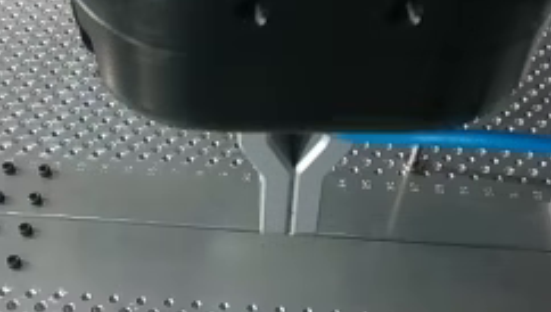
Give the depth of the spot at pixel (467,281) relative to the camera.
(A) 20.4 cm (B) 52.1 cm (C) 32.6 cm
(B) 52.1 cm

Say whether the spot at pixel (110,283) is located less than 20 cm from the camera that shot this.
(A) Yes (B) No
(B) No

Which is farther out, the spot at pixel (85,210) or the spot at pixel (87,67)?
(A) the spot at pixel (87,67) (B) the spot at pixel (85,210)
(A) the spot at pixel (87,67)

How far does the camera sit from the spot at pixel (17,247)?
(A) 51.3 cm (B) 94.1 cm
(A) 51.3 cm

